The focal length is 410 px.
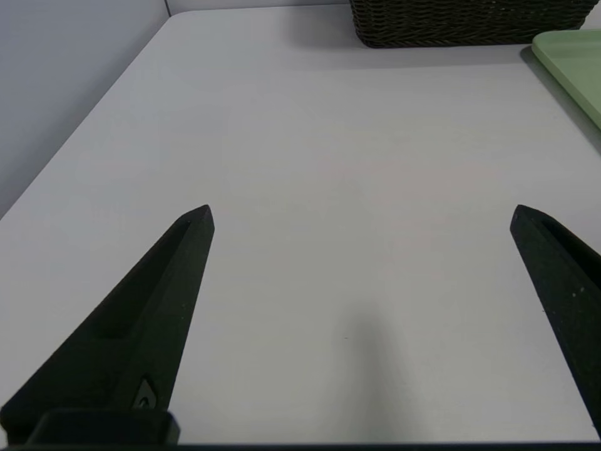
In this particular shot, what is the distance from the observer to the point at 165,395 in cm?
8.5

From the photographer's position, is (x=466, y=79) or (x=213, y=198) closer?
(x=213, y=198)

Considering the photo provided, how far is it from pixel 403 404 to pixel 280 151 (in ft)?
0.68

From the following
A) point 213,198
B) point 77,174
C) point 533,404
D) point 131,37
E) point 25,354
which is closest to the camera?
point 533,404

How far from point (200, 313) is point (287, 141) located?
161mm

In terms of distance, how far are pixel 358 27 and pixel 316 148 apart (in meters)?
0.20

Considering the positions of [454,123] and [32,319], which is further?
[454,123]

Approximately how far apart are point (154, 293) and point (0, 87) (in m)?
0.33

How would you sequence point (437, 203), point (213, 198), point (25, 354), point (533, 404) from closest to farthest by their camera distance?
point (533, 404) < point (25, 354) < point (437, 203) < point (213, 198)

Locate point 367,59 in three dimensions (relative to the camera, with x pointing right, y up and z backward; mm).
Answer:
(71, 173, -419)

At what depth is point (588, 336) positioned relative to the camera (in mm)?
81

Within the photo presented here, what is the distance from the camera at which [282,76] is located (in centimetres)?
40.6

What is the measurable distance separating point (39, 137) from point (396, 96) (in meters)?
0.31

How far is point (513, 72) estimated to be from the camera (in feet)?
1.23

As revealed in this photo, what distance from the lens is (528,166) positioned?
27.3cm

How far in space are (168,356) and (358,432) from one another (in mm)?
108

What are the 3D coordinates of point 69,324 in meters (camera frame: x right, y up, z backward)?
(-0.120, -0.052, -0.218)

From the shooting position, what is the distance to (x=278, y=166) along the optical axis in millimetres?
299

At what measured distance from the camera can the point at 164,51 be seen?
0.48 meters

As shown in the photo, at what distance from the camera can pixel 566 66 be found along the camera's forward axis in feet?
1.21

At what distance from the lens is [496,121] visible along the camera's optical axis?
0.32 meters

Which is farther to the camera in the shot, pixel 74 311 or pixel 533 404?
pixel 74 311

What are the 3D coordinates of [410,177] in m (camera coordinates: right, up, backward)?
(0.077, 0.033, -0.275)
